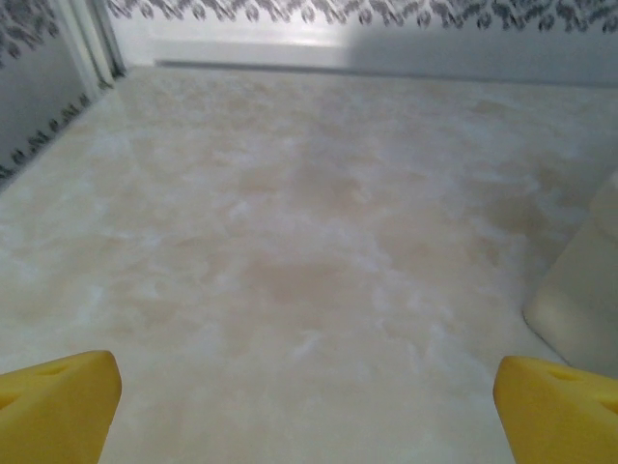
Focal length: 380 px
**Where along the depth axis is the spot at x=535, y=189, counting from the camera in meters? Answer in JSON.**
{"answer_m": 0.261}

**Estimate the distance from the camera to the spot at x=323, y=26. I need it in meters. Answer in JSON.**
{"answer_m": 0.404}

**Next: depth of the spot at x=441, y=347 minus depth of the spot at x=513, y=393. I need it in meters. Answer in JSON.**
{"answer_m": 0.094}

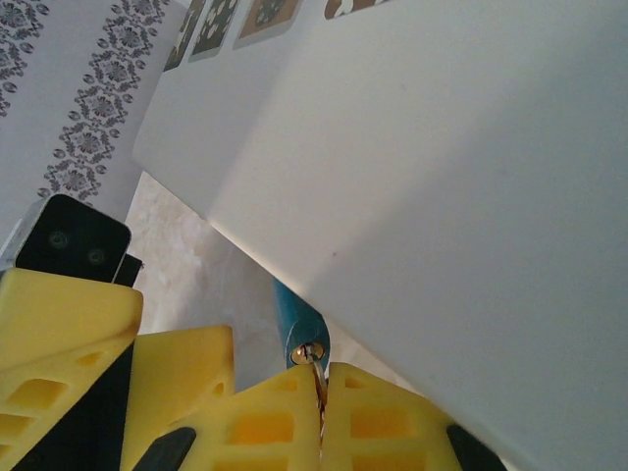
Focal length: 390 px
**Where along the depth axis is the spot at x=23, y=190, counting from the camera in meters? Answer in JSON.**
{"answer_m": 0.523}

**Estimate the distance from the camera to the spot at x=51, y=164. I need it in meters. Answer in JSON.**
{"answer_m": 0.541}

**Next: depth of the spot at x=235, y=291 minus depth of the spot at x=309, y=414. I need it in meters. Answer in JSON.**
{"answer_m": 0.175}

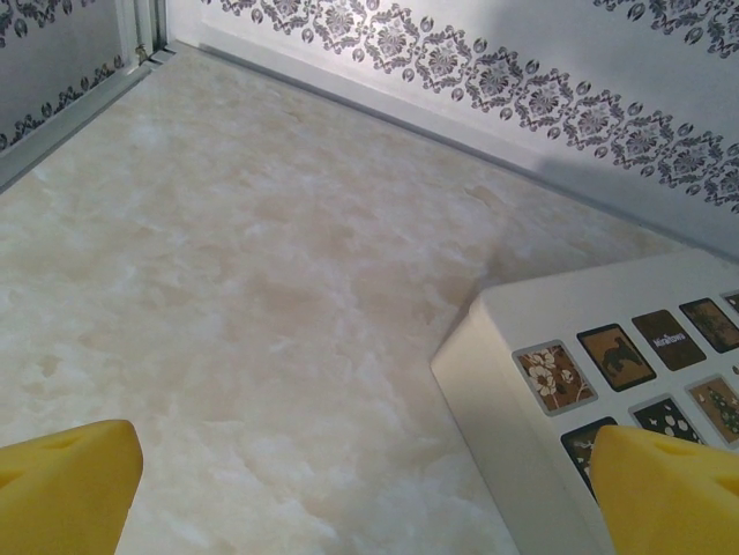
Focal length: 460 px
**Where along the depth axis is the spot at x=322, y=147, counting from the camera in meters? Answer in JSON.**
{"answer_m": 0.459}

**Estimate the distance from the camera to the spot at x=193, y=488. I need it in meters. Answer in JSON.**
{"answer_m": 0.246}

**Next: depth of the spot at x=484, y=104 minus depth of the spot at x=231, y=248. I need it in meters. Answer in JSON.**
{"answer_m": 0.161}

